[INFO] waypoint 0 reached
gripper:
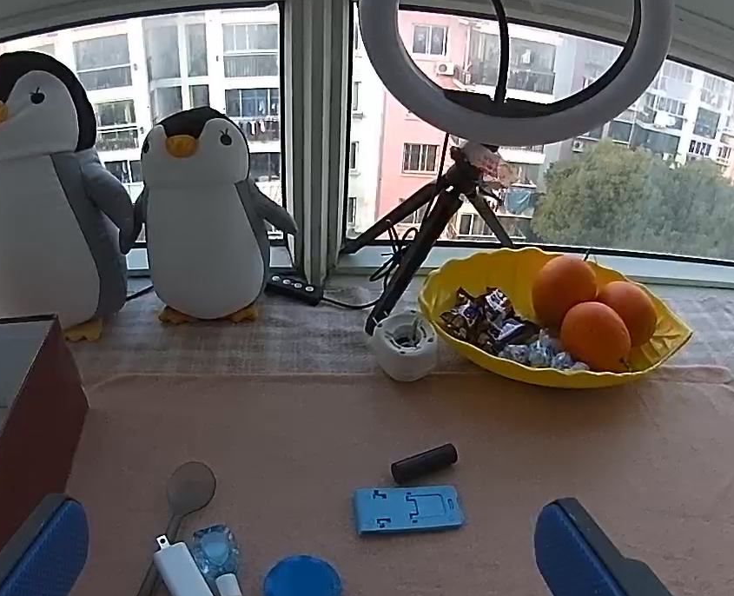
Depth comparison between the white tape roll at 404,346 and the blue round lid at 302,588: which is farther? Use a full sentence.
Of the white tape roll at 404,346 and the blue round lid at 302,588, the more remote from the camera is the white tape roll.
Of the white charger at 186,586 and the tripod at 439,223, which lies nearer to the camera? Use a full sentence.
Of the tripod at 439,223 and the white charger at 186,586, the one nearer the lens is the white charger.
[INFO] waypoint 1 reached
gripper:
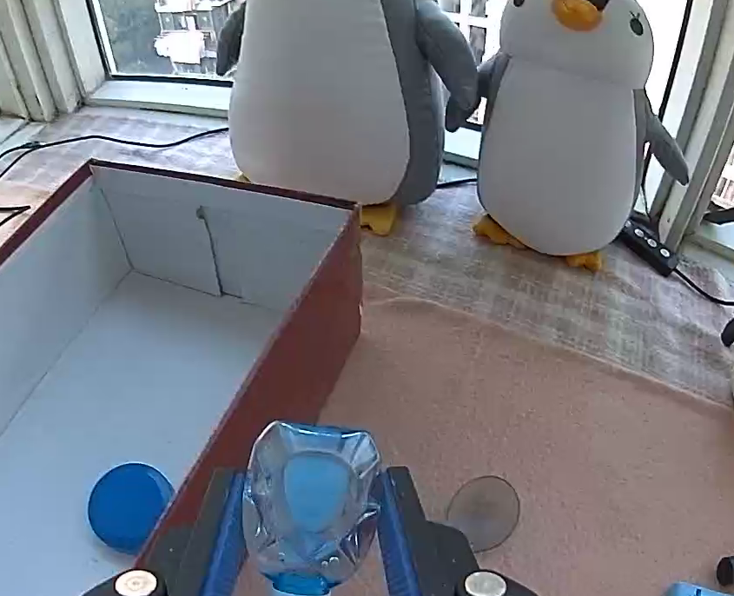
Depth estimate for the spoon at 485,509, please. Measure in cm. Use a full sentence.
As far as I can tell, the spoon at 485,509 is 25.6 cm from the camera.
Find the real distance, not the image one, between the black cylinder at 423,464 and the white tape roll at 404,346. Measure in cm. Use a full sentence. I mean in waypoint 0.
From the black cylinder at 423,464 to the white tape roll at 404,346 it is 12.3 cm.
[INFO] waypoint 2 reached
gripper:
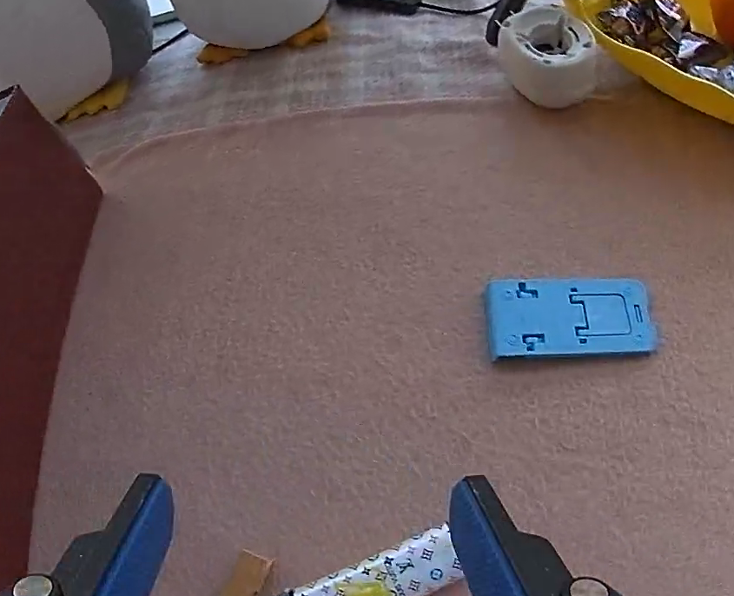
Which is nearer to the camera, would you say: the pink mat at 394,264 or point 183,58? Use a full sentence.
Comparing the pink mat at 394,264 with point 183,58, the nearer to the camera is the pink mat at 394,264.
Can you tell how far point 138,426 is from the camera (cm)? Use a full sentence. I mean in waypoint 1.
Point 138,426 appears at a camera distance of 29.3 cm.
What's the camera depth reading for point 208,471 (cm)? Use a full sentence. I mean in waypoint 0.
From where the picture was taken, point 208,471 is about 37.2 cm away.
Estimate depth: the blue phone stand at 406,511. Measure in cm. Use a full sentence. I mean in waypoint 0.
In camera coordinates, the blue phone stand at 406,511 has a depth of 36.3 cm.
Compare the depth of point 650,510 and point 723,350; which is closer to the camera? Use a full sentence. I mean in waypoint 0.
Of point 650,510 and point 723,350, the camera is closer to point 650,510.
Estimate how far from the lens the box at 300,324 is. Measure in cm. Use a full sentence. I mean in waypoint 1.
From the lens, the box at 300,324 is about 23.2 cm away.
